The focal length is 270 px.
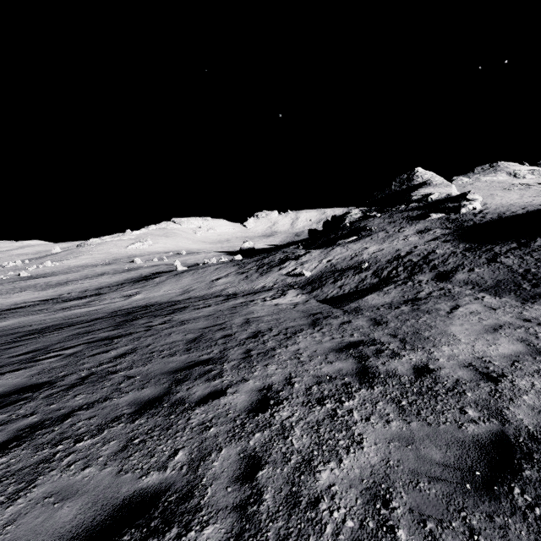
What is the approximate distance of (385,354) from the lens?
6355 mm

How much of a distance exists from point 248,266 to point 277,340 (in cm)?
2221

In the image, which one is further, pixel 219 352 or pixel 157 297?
pixel 157 297

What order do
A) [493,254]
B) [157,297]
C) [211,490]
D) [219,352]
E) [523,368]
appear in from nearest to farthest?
1. [211,490]
2. [523,368]
3. [219,352]
4. [493,254]
5. [157,297]

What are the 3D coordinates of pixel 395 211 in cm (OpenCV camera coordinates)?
(2198, -1036, 4769)

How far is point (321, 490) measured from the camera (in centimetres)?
282

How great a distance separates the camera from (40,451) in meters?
3.98

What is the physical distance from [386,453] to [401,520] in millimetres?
859

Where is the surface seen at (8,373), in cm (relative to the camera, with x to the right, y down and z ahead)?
(-755, 296, 781)

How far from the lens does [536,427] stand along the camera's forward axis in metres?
3.46

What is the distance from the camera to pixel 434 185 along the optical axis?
52.6 m

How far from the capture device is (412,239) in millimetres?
26875

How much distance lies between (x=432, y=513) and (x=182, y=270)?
132ft

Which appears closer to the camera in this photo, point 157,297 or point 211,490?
point 211,490

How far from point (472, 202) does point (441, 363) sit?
128ft

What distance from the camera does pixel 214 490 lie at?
2.94 metres

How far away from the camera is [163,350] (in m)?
8.39

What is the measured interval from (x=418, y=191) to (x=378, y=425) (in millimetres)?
57250

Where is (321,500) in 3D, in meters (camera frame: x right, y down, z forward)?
(0.51, 2.31, 2.71)

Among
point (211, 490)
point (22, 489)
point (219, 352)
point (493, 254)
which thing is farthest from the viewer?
point (493, 254)

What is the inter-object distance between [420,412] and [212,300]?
15.3 metres

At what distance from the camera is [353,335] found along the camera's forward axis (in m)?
8.02

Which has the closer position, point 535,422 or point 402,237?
point 535,422
